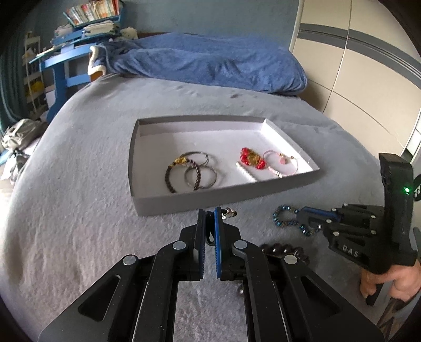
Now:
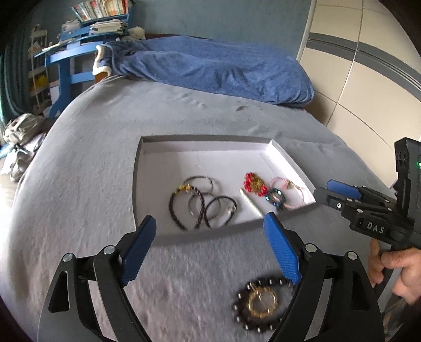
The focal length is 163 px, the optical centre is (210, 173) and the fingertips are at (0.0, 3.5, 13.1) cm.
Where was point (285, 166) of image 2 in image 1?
[281, 142]
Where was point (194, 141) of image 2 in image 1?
[189, 122]
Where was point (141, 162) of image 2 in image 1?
[138, 142]
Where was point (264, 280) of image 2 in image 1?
[267, 247]
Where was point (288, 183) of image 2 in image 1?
[284, 158]
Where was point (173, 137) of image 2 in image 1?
[168, 119]
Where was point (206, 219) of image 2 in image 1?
[202, 187]
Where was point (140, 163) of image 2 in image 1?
[137, 142]
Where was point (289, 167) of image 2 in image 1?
[285, 142]
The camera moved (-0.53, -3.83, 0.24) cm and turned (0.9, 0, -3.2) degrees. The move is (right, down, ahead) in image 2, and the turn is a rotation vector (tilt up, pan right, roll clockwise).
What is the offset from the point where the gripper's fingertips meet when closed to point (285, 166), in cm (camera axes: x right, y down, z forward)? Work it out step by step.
In image 1: (281, 142)
Lens distortion: too large to triangulate
Depth ≈ 32.4 cm
Right of the camera ≈ 16.3 cm
Down from the camera ≈ -1.6 cm
From the fingertips = (right, down, depth) − fingertips = (16.3, -1.6, 32.4) − (0.0, 3.5, 13.1) = (16.3, -5.1, 19.3) cm
Is that point where the fingertips would close? no
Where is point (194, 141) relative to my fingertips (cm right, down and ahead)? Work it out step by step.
In image 1: (189, 122)
Lens distortion: too large to triangulate
Depth ≈ 30.5 cm
Right of the camera ≈ -3.1 cm
Down from the camera ≈ -6.1 cm
From the fingertips = (right, down, depth) − fingertips = (-3.1, -6.1, 30.5) − (0.0, 3.5, 13.1) = (-3.1, -9.6, 17.4) cm
Is that point where the fingertips would close? no
